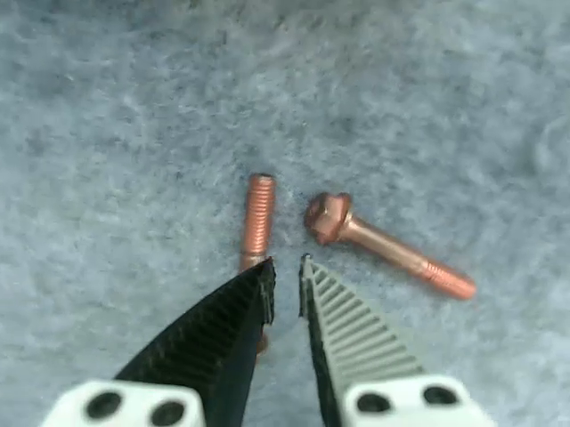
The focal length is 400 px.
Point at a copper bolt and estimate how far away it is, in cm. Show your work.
Pixel: (260, 205)
Edge pixels: (245, 221), (271, 225)
Apparent size = sqrt((271 - 245)^2 + (225 - 221)^2) = 26 px
True size: about 1.0 cm
Depth = focal length * true size / apparent size = 400 * 1.0 / 26 = 15.4 cm
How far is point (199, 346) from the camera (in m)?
0.09
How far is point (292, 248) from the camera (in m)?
0.16
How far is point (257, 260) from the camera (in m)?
0.15
